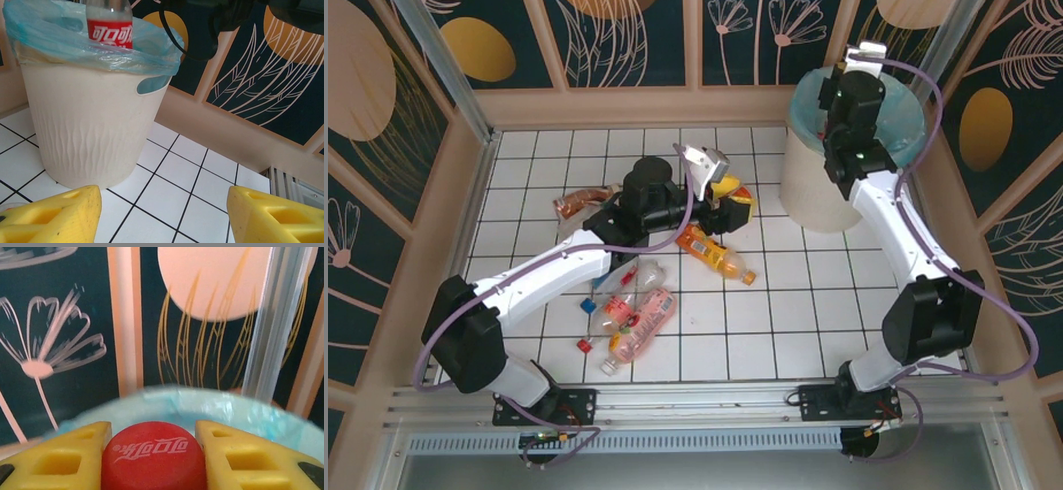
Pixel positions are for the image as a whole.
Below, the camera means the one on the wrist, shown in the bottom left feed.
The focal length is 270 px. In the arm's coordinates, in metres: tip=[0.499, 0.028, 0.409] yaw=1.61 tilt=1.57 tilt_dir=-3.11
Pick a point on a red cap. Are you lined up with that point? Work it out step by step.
Red cap: at (153, 469)
Going straight down, the gripper lands at: (152, 435)
Error right in the picture: about 0.000 m
Error up in the picture: about -0.020 m
Picture right, in the arm's axes = (cos(yaw), sin(yaw)) = (cos(1.61), sin(1.61)) = (-0.039, 0.999)
Picture up, in the arm's axes = (-sin(yaw), cos(yaw)) = (-0.999, -0.039)
Move = error right * picture right + error up * picture up = 0.000 * (-0.039, 0.999) + (-0.020) * (-0.999, -0.039) = (0.020, 0.001) m
Target = tip + move = (0.499, 0.028) + (0.020, 0.001) = (0.519, 0.029) m
Length of the move = sqrt(0.020^2 + 0.001^2) = 0.02002 m
Lined up (within 0.02 m)? 0.02002 >= 0.02, so no
